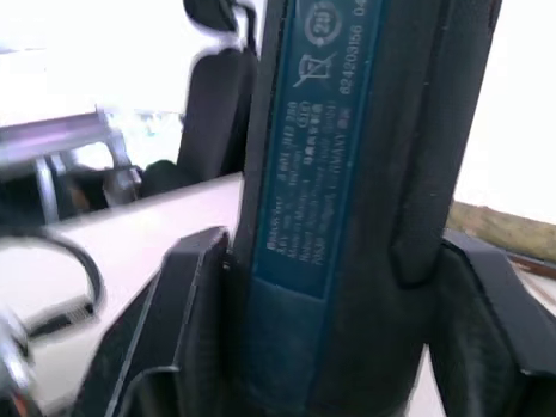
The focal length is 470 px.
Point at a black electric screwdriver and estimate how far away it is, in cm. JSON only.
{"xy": [380, 25], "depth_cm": 6.2}
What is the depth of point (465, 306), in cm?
7.0
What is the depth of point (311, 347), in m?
0.08
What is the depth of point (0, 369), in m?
0.17
